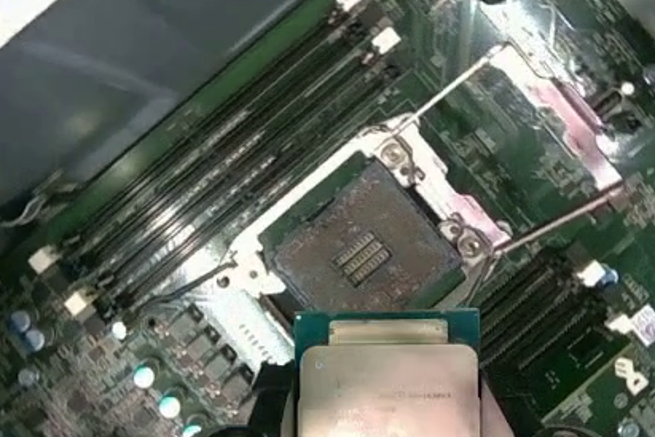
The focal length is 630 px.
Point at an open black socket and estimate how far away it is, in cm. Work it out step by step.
Pixel: (364, 244)
Opposite edges: (294, 298), (427, 207)
Span in the image = sqrt((427 - 294)**2 + (298 - 207)**2) = 161 px
Actual span ~ 6.2 cm
Distance from the camera = focal length * actual span / span in the image = 630 * 6.2 / 161 = 24.3 cm
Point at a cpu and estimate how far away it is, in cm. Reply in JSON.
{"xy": [386, 423], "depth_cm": 14.5}
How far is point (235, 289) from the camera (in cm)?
24.7
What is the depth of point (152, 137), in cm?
24.9
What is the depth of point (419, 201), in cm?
24.7
